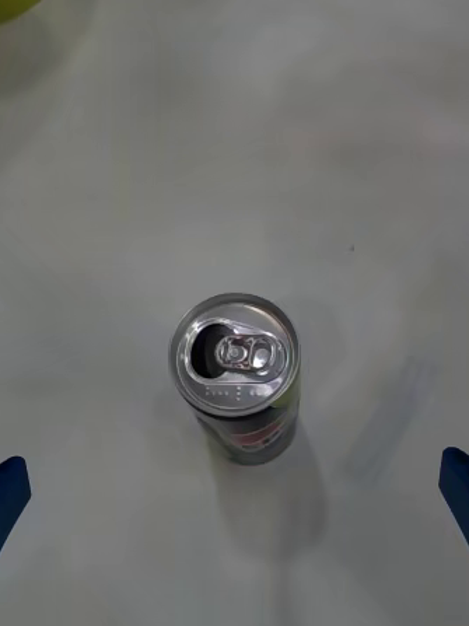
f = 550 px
[request] Guess how far the can seen at [235, 373] is from the lens. Measure in centimeters.
[reply] 21.3cm.
[request] Guess how far the point at [37, 315] is from the lens. Measure in centimeters.
[reply] 35.2cm.
[request] Guess how far the point at [322, 614] is from the lens. Measure in centimeters.
[reply] 26.5cm.
[request] Guess how far the point at [287, 310] is from the lens. Measure in centimeters.
[reply] 33.8cm.
[request] Guess how far the point at [140, 189] is from the lens. Measure in centimeters.
[reply] 38.9cm.
